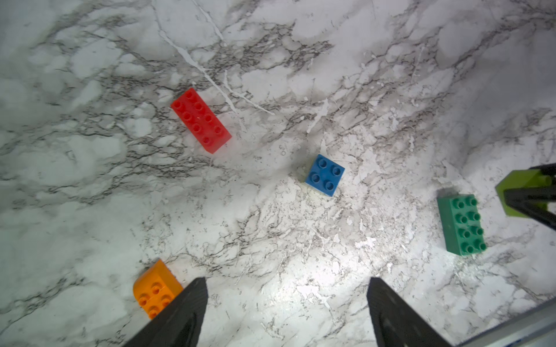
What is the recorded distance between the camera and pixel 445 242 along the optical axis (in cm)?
23.8

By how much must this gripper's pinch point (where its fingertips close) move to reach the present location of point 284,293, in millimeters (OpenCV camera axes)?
(0, 76, 129)

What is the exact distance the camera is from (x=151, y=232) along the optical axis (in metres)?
0.219

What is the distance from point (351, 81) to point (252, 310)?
28.1cm

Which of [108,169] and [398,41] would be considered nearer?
[108,169]

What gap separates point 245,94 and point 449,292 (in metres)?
0.333

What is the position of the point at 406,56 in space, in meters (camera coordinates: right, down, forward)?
(0.155, -0.144, 0.247)

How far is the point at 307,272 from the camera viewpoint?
0.227 m

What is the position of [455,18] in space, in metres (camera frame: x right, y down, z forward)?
(0.223, -0.194, 0.253)

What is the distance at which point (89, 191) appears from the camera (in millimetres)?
217

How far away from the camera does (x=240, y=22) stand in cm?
23.6

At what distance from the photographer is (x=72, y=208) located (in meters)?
0.215

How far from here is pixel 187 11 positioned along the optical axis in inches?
9.16

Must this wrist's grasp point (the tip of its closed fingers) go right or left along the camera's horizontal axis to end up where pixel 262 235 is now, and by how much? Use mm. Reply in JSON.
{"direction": "left", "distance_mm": 25}

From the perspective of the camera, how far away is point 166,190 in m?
0.223

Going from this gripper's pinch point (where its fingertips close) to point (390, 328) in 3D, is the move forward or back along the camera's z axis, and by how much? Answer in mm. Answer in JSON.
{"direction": "back", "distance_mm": 20}

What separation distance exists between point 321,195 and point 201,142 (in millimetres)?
147

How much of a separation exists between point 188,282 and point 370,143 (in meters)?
0.262

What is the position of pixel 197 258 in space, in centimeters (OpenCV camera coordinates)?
(-9.8, 8.7, 22.1)

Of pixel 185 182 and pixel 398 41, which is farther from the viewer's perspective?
pixel 398 41

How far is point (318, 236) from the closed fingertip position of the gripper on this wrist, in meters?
0.142

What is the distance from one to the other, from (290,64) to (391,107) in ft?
0.447

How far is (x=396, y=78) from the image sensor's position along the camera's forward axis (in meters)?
0.245

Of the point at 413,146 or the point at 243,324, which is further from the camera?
the point at 413,146

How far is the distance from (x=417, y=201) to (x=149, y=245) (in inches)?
12.57
